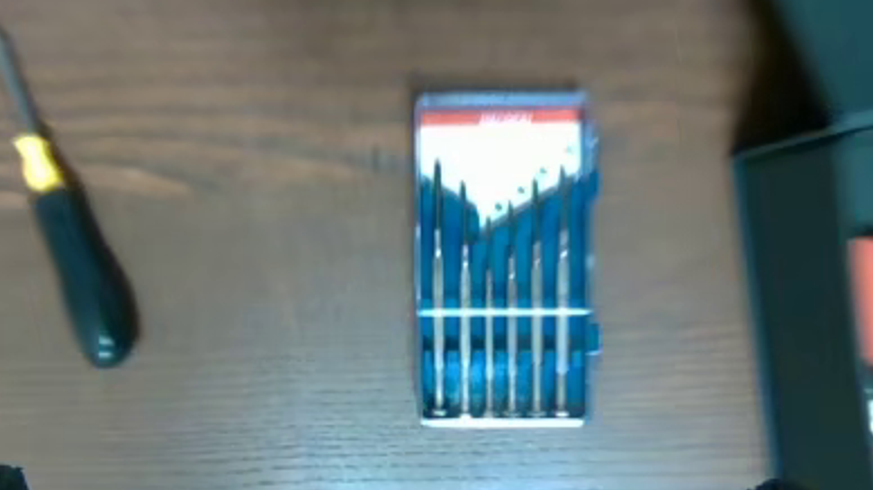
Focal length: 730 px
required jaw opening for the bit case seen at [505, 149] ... 7 centimeters
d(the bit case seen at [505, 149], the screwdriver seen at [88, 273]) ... 18 centimeters
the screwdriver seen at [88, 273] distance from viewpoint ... 29 centimeters
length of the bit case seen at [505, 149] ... 14 centimeters
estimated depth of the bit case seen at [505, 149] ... 30 centimeters
